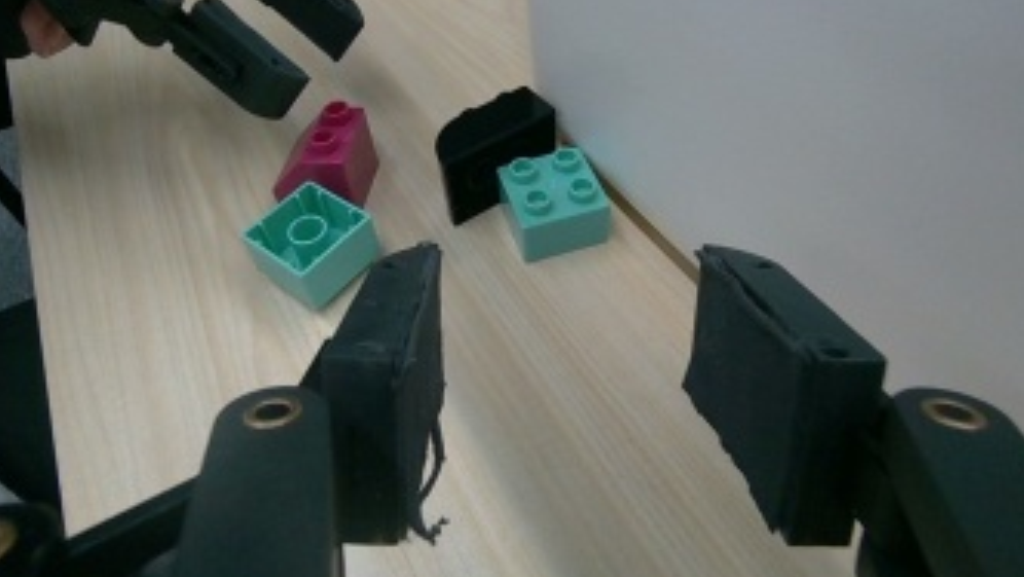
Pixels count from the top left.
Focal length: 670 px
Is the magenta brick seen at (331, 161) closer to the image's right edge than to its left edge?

no

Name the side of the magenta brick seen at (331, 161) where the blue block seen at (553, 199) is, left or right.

right

